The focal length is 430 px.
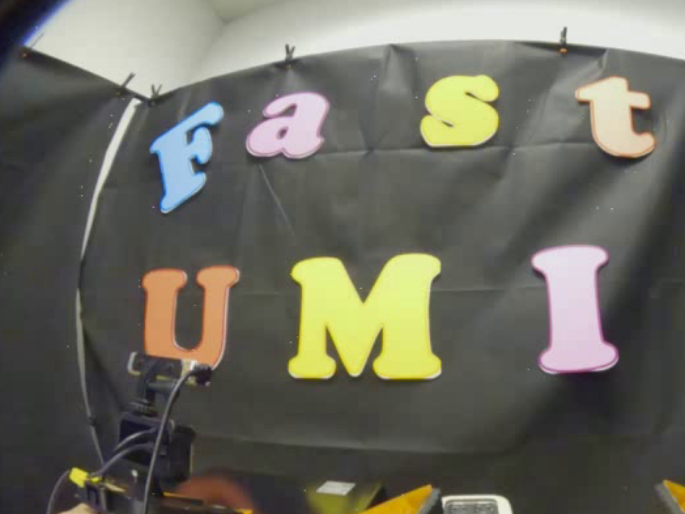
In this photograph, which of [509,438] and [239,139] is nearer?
[509,438]

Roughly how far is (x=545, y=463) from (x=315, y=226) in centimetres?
80.7

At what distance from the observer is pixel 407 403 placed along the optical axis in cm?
83.5

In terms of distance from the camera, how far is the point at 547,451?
2.274 ft

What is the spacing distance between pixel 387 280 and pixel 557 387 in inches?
17.94

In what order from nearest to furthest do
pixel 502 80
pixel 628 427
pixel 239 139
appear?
pixel 628 427 < pixel 502 80 < pixel 239 139

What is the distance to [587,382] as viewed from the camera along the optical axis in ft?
2.300

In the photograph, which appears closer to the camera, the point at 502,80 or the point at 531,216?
the point at 531,216

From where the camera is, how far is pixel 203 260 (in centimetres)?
111.8

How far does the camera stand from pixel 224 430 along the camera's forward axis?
3.168 feet

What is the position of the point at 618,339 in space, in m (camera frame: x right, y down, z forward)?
(0.555, 0.184, 0.699)

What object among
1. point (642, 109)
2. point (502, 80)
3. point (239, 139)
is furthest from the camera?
point (239, 139)

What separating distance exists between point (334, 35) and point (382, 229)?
829mm

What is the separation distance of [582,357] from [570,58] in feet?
3.057

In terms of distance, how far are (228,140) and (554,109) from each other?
0.907 meters

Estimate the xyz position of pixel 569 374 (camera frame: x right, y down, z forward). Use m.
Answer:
(0.447, 0.268, 0.718)

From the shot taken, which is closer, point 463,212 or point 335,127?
point 463,212

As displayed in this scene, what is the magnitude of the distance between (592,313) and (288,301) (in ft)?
2.280

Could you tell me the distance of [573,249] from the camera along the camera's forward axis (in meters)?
0.785

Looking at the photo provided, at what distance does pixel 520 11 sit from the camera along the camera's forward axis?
106.2 cm

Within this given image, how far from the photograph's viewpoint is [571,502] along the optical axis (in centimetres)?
63.9

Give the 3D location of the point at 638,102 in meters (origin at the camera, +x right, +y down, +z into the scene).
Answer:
(0.684, -0.498, 0.821)

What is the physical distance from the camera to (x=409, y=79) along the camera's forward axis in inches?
42.19
